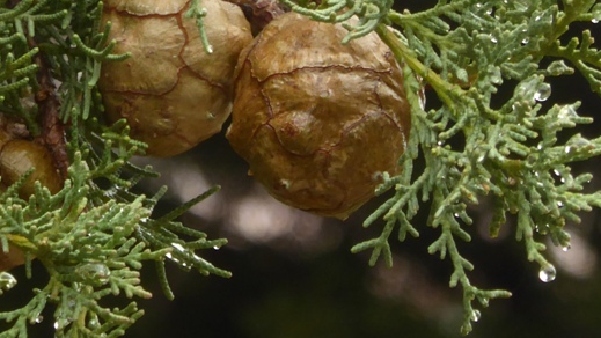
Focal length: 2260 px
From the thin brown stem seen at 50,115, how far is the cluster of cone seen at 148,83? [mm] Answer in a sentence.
A string stretched from the thin brown stem seen at 50,115 to the cluster of cone seen at 148,83 would measure 20 millimeters.
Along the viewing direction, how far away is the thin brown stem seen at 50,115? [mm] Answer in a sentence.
The distance from the camera to the thin brown stem seen at 50,115 is 360 millimeters.
